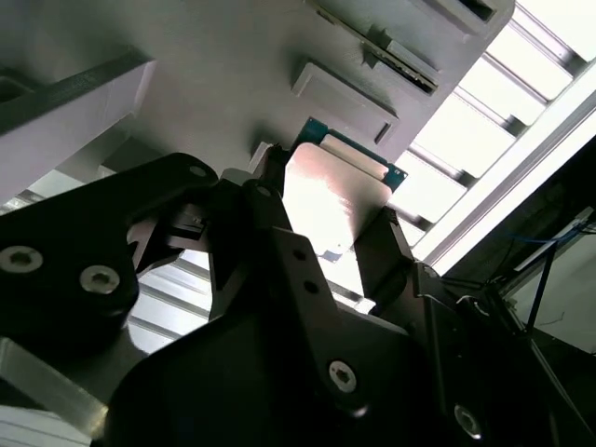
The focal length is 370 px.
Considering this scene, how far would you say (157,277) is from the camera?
0.280 meters

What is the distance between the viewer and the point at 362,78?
191mm

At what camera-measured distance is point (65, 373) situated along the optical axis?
57 mm

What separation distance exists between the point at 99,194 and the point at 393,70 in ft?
0.454

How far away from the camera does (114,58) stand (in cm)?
18.7

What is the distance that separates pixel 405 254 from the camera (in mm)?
130

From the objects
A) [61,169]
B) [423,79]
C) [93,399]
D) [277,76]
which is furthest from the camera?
[61,169]

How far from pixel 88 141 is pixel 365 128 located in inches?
5.24

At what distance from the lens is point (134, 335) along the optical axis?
12.37 inches

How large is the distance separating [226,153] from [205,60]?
0.051 metres

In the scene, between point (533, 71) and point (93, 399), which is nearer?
point (93, 399)

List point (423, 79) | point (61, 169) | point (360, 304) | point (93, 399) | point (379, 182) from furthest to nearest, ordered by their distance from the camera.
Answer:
point (360, 304) → point (61, 169) → point (423, 79) → point (379, 182) → point (93, 399)

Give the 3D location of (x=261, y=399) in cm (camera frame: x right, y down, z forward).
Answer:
(-0.6, 3.0, 6.2)

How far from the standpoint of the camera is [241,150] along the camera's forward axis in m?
0.214

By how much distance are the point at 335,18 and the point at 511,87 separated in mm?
106

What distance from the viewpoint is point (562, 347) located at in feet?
4.588

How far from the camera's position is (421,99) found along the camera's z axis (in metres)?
0.175

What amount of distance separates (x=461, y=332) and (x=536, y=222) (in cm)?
130.5

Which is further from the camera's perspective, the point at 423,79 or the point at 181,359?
the point at 423,79

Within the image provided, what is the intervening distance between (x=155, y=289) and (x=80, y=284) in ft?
0.788

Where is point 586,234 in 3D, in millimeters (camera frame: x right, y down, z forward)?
(817, 33, 1029)

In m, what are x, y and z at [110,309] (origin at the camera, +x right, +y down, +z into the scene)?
(-0.032, 0.015, 0.062)
